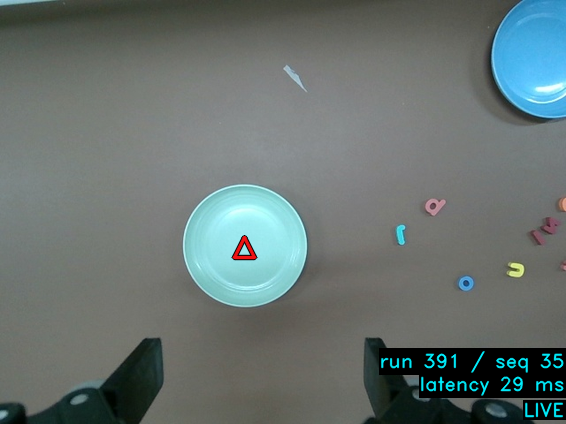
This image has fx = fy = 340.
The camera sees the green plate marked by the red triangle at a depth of 56 cm.
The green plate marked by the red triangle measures 20 cm across.
